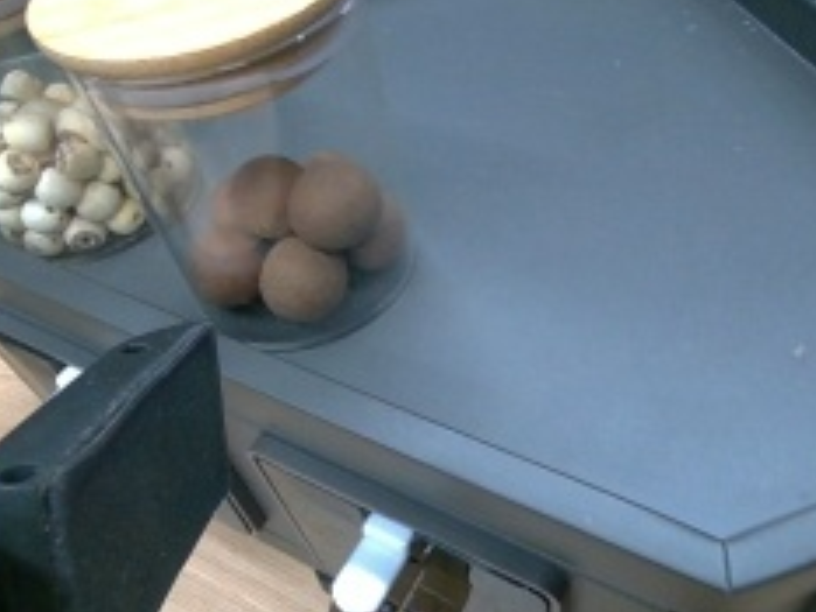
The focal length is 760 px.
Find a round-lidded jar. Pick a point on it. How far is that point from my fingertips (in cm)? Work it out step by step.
Where the fingertips would meet: pixel (524, 351), depth ~ 11.2 cm
Round-lidded jar: pixel (201, 22), depth ~ 14.1 cm
Forward = object depth - fingertip depth = 14.1 - 11.2 = 2.9 cm
Right of the fingertips ~ -5.8 cm
Down from the fingertips ~ -5.9 cm
Straight-line distance = sqrt(forward**2 + right**2 + down**2) = sqrt(2.9**2 + (-5.8)**2 + (-5.9)**2) = 8.8 cm
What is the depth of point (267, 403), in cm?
17.1
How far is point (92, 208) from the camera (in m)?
0.219
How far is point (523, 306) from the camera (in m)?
0.200
